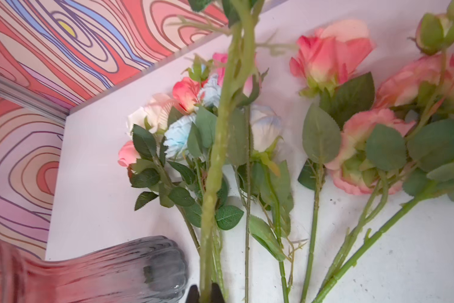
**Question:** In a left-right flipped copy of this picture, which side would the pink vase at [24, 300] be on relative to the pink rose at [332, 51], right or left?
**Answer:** Right.

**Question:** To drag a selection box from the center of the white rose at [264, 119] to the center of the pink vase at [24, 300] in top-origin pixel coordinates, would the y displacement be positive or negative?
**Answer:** Positive.

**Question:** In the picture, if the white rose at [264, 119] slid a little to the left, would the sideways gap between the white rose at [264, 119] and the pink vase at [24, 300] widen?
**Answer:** No.

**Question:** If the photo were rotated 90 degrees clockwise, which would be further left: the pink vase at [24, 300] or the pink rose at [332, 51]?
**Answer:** The pink vase.

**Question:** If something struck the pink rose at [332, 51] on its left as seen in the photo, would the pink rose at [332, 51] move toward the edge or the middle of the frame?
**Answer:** The edge.

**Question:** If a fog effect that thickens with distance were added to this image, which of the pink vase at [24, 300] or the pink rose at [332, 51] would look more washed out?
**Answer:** The pink rose.

